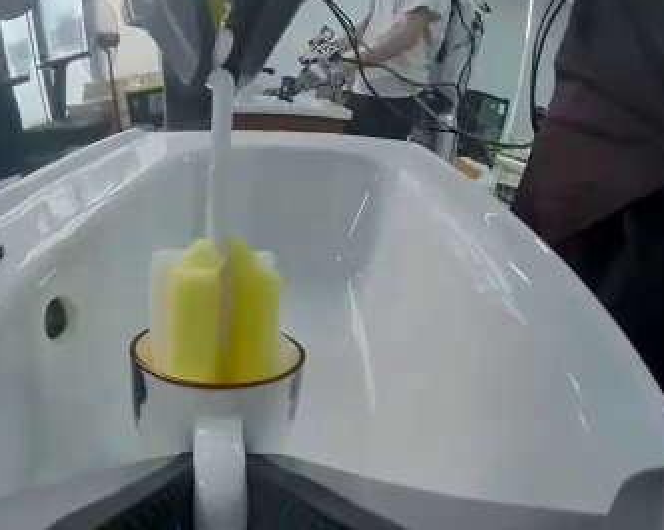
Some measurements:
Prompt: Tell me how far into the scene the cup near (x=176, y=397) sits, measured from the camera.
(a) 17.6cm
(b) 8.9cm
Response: b

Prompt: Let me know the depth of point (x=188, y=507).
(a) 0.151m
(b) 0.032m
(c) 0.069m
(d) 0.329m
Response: c

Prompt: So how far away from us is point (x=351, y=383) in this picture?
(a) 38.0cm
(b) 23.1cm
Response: b

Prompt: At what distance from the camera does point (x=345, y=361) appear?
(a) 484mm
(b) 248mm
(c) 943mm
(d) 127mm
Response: b

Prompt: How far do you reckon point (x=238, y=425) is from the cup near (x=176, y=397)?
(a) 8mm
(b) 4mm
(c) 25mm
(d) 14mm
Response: c

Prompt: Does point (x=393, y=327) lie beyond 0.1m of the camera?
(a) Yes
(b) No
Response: a

